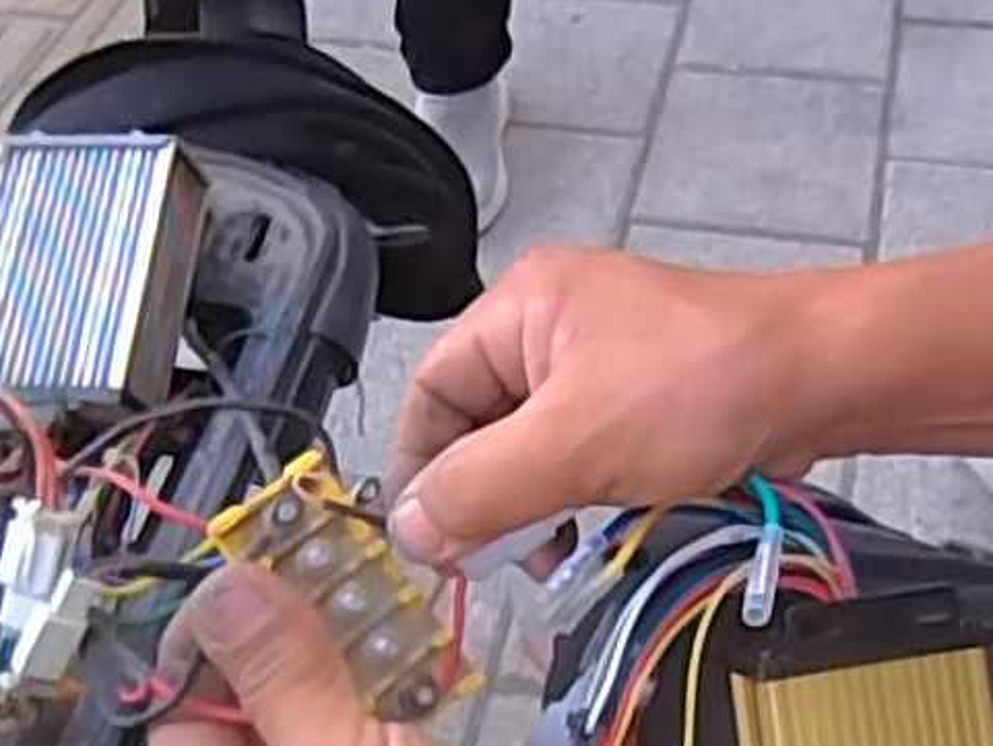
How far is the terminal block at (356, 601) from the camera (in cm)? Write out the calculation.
Opposite edges: (252, 493), (461, 692)
Physical size ≈ 8.0 cm
Apparent size = √((461 − 252)² + (692 − 493)²) = 289 px
Focal length ≈ 1290 px
Distance from the camera = focal length × physical size ÷ apparent size = 1290 × 8.0 ÷ 289 = 35.7 cm
